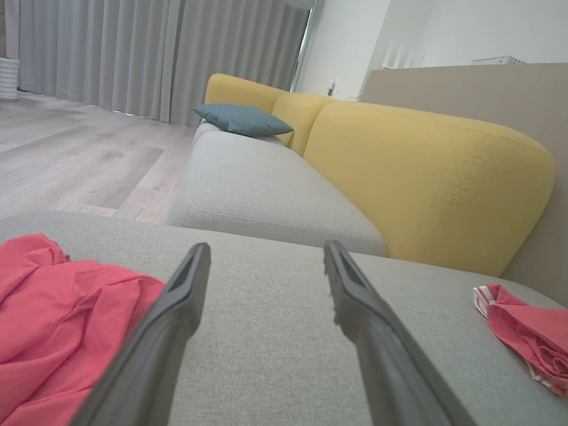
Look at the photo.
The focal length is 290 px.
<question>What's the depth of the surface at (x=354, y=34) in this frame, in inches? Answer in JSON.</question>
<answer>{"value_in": 82.9}</answer>
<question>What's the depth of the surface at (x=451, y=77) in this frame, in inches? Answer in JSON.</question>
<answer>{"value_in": 46.7}</answer>
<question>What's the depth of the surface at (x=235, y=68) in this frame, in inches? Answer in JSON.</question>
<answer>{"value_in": 133.7}</answer>
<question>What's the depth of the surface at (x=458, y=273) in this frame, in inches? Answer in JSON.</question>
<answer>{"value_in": 24.0}</answer>
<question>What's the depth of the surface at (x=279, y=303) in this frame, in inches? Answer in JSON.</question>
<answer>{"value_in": 13.2}</answer>
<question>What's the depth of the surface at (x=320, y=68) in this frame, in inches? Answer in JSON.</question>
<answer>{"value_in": 105.0}</answer>
